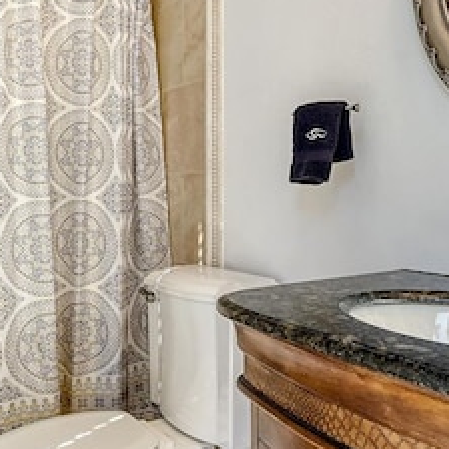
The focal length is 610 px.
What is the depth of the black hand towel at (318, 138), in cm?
141.3
